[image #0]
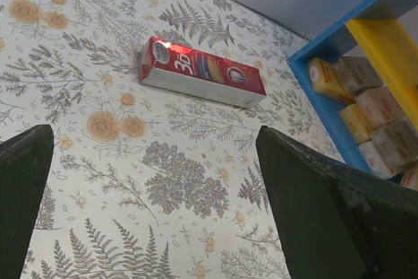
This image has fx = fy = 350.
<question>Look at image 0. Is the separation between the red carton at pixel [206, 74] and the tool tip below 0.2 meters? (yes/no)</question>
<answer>No</answer>
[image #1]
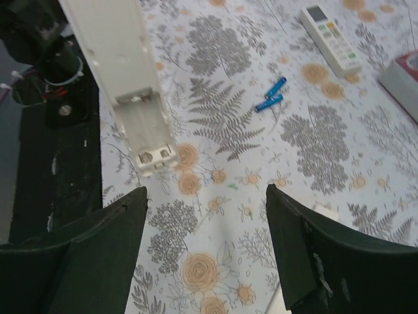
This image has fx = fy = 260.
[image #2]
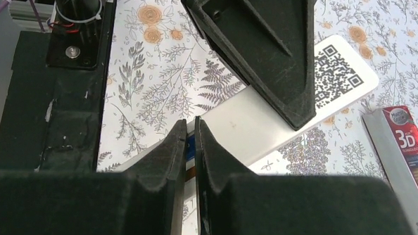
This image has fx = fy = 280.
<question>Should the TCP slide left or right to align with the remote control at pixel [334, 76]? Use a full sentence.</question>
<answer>To bring the tool in line with the remote control at pixel [334, 76], nudge it right.</answer>
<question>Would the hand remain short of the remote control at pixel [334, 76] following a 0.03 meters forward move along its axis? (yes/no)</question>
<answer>No</answer>
